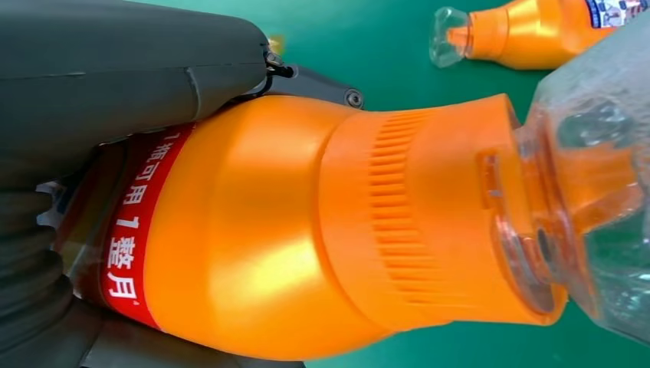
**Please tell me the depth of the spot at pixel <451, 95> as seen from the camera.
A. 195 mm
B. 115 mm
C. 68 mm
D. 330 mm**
D. 330 mm

